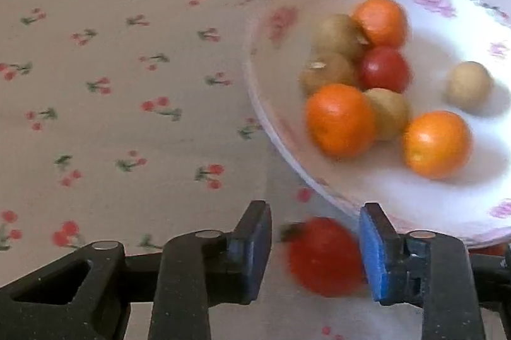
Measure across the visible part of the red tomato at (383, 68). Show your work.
Real size ≈ 2.8 cm
Edge pixels: (359, 66), (411, 71)
Apparent size = √((411 − 359)² + (71 − 66)²) = 52 px
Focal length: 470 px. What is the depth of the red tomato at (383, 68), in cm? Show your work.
Depth = focal length × real size / apparent size = 470 × 2.8 / 52 = 25.3 cm
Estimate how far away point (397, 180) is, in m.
0.230
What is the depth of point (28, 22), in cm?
21.9
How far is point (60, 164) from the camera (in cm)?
18.6
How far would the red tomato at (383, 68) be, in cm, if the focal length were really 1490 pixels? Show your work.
Depth = focal length × real size / apparent size = 1490 × 2.8 / 52 = 80.2 cm
